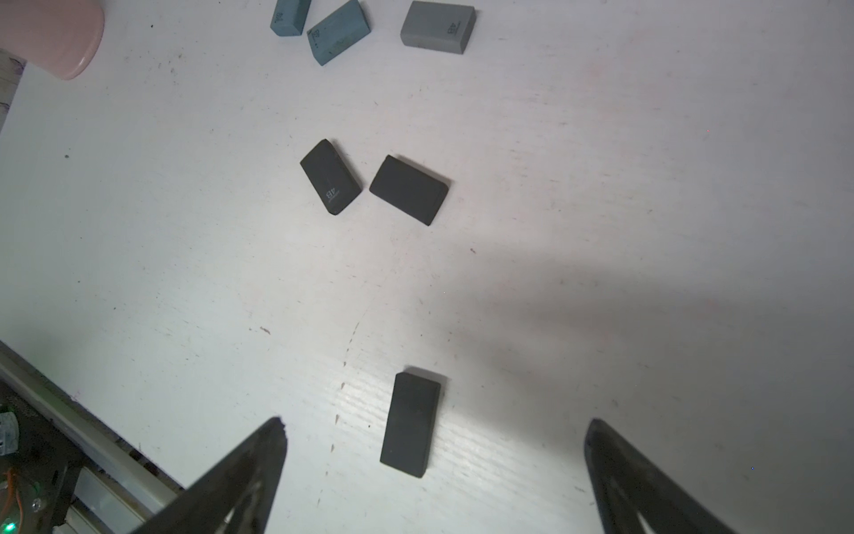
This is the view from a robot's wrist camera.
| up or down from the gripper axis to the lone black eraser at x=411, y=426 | down |
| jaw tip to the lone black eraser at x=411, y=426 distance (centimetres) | 7.3 |
